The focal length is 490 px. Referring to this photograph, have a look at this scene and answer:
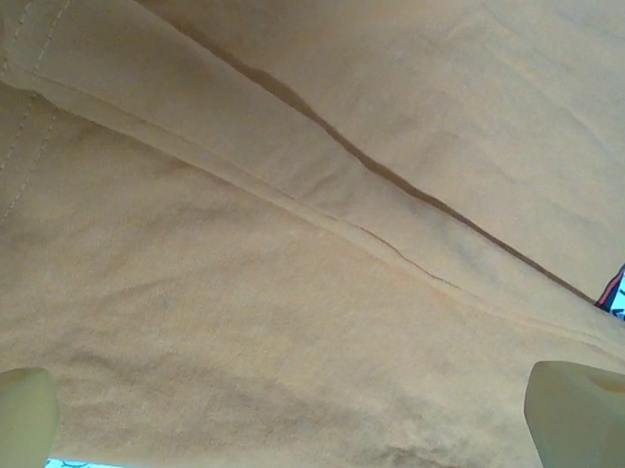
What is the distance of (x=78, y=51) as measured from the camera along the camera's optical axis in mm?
127

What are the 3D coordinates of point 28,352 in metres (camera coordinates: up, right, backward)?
(-0.033, -0.079, -0.132)

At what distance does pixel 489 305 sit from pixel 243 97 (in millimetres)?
150

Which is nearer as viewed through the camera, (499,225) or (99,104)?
(99,104)

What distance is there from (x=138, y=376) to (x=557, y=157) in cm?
21.2

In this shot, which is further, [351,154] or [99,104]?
[351,154]

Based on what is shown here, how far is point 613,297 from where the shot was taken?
285mm

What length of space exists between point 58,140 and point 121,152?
0.02 metres

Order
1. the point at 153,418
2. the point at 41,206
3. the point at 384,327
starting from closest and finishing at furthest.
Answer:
the point at 41,206
the point at 153,418
the point at 384,327

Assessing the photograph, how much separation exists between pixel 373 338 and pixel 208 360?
0.07m

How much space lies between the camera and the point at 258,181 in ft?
0.53

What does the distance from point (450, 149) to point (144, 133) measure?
0.409 feet

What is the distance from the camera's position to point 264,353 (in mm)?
172

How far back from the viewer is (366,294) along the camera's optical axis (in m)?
0.19

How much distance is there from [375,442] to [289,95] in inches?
5.60

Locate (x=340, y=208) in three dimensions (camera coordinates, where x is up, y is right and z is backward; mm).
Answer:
(9, 10, -181)

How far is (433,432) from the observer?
8.82 inches

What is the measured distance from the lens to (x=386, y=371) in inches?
8.04

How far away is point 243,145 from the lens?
15.7 centimetres

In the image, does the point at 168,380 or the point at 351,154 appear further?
the point at 351,154

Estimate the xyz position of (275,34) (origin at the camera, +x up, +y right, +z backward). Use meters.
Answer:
(0.065, -0.012, -0.157)

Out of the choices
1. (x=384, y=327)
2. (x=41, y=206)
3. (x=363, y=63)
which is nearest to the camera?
(x=41, y=206)

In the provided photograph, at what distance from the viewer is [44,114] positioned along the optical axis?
12.5cm
